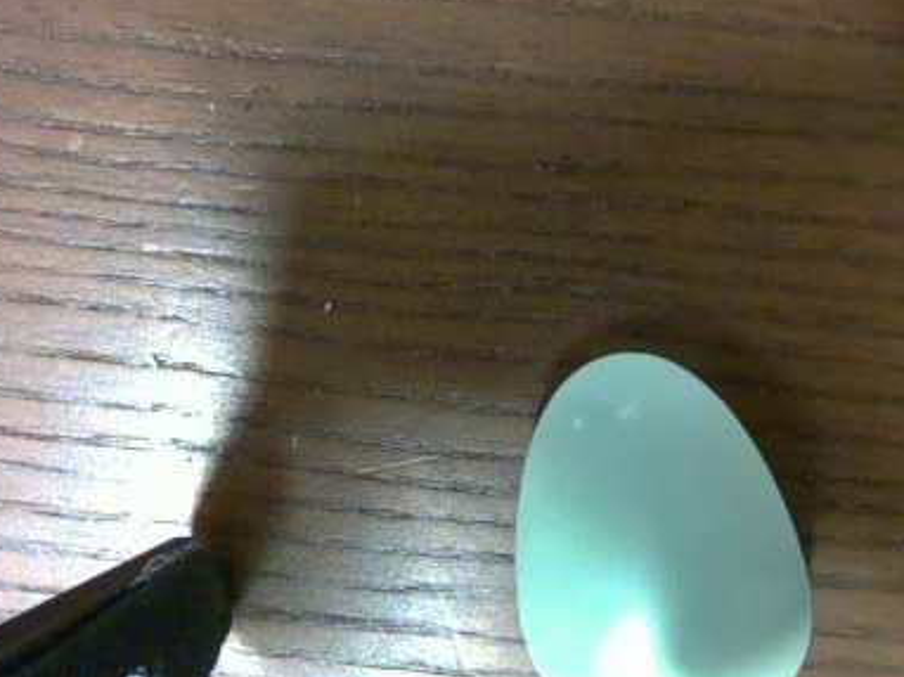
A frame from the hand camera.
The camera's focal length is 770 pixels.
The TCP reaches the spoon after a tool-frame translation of 1.1 cm to the right, 1.0 cm up and 0.4 cm back.
